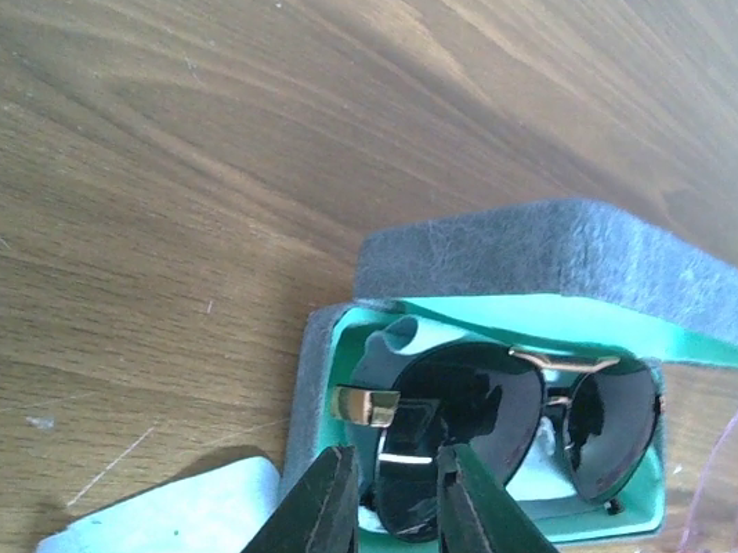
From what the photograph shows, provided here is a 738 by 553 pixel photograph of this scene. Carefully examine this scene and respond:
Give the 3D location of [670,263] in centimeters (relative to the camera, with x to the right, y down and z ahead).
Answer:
(5.3, -0.2, 9.2)

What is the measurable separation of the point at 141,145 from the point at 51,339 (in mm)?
47

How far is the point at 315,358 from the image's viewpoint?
0.13 meters

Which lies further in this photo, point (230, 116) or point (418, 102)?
point (418, 102)

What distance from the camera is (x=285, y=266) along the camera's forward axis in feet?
0.47

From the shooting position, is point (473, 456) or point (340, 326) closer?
point (473, 456)

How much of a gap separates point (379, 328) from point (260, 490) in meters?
0.05

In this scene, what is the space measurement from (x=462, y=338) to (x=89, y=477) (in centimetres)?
9.0

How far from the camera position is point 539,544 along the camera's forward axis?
6.0 cm

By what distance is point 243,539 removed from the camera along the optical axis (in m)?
0.13

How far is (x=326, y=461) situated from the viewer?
3.38 inches

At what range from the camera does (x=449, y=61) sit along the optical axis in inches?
7.39

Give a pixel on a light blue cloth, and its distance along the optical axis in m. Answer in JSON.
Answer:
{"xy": [161, 544], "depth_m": 0.118}

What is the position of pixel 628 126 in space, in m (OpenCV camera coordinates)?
(0.124, -0.072, 0.253)

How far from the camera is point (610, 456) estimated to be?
191 mm

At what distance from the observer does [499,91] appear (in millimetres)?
201

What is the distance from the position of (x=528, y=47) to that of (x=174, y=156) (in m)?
0.15

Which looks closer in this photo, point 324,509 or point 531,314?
point 324,509
